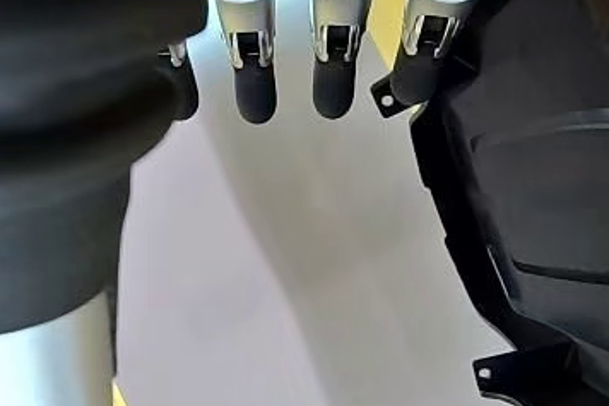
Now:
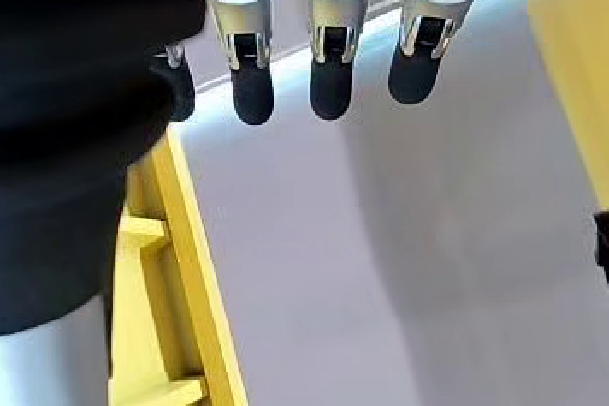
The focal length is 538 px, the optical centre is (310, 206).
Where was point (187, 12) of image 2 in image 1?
on the gripper
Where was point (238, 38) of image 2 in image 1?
on the gripper
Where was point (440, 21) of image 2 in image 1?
on the gripper
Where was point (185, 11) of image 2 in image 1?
on the gripper
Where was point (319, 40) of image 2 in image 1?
on the gripper
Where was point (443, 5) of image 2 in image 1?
on the gripper
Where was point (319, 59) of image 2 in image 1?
on the gripper
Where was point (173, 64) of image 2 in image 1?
on the gripper
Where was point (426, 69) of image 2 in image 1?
on the gripper
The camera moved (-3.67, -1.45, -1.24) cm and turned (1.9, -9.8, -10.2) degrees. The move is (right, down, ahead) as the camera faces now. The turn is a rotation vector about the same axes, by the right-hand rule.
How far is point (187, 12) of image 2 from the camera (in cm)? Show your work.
In image 1: it moves with the camera, so can't triangulate
Estimated depth ≈ 6.1 cm
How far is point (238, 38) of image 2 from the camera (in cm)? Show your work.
In image 1: it moves with the camera, so can't triangulate
Estimated depth ≈ 16.3 cm
